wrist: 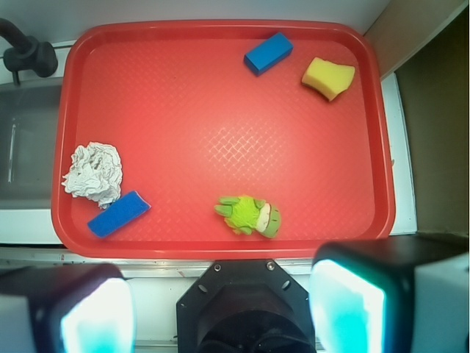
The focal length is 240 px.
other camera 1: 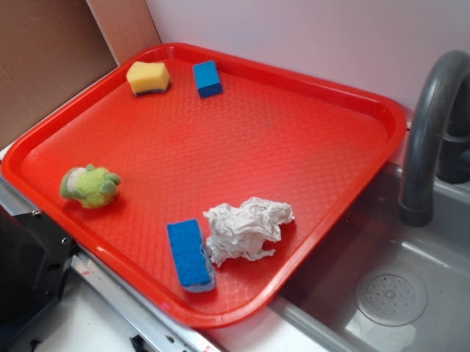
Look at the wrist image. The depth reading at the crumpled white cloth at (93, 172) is 11.1 inches.
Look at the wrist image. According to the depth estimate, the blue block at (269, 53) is 12.4 inches from the camera.
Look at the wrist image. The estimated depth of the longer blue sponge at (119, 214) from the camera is 11.2 inches.
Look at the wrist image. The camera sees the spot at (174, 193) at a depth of 11.9 inches.
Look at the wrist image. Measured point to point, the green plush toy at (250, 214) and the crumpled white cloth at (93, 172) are 7.5 inches apart.
